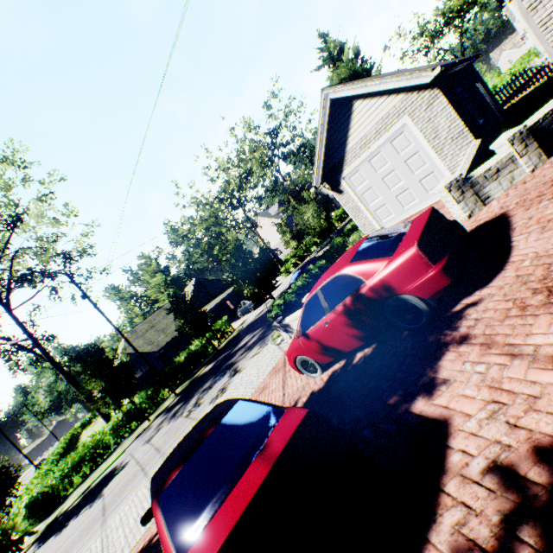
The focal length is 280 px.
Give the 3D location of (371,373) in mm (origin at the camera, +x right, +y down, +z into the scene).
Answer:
(1561, 1604, 4562)

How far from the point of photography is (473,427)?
2.53 m

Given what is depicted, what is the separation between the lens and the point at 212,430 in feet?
10.6

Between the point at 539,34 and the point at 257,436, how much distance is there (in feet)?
42.7

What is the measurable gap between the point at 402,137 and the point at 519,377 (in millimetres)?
10039

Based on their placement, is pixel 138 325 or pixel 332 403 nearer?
pixel 332 403

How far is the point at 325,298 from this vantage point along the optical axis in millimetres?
5395

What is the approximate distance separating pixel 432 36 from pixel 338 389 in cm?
6336

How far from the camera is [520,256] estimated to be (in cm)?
376

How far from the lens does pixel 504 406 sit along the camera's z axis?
246 cm

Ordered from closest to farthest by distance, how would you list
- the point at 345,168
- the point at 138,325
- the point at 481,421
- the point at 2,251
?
the point at 481,421 → the point at 345,168 → the point at 2,251 → the point at 138,325

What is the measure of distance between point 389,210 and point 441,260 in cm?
884

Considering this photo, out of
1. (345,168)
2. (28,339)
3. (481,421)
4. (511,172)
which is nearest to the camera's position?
(481,421)

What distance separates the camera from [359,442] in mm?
3510

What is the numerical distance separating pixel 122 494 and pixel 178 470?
12344mm

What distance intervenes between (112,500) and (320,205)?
20.5 meters

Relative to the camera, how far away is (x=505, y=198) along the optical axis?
5.44 meters

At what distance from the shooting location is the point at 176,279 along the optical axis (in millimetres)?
71562

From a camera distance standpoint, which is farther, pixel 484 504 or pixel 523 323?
pixel 523 323

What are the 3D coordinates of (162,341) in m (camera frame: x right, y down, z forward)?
(-14.07, 8.08, 34.25)

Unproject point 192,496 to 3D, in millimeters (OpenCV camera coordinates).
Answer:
(-792, 2068, 2600)

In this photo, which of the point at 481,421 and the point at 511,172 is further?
the point at 511,172

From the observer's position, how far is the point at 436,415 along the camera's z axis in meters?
2.94
